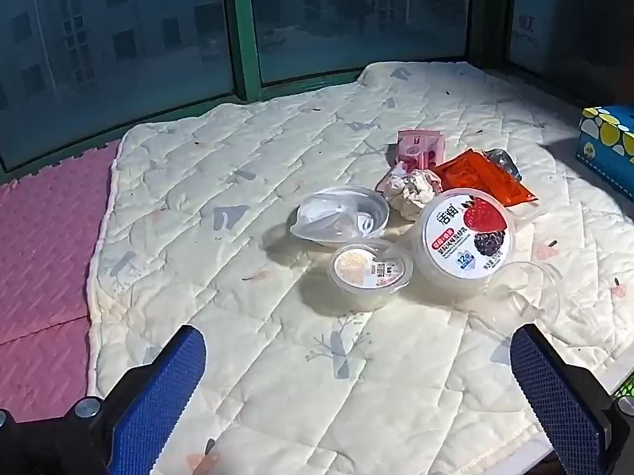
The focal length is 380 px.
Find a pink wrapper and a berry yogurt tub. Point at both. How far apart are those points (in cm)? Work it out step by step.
Pink wrapper: pixel (420, 146), depth ≈ 48.6 cm
Berry yogurt tub: pixel (463, 244), depth ≈ 30.7 cm
Offset in the image plane ≈ 11.8 cm
Depth offset = 48.6 - 30.7 = 17.9 cm
Distance = sqrt(offset in the image plane^2 + depth offset^2) = sqrt(11.8^2 + 17.9^2) = 21.4 cm
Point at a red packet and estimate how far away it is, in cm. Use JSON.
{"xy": [481, 177], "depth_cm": 39.3}
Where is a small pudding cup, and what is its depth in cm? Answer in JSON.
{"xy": [369, 276], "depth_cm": 30.1}
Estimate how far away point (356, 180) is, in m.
0.473
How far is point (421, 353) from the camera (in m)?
0.278
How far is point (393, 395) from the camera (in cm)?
25.1
